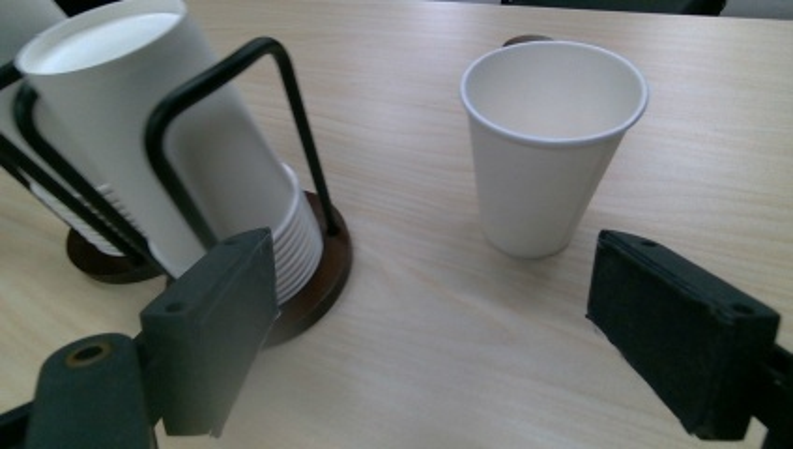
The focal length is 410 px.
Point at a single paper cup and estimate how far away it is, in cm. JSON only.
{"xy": [547, 148], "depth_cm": 15.3}
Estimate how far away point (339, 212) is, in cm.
26.5
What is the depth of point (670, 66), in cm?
32.1
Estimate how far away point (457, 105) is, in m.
0.32
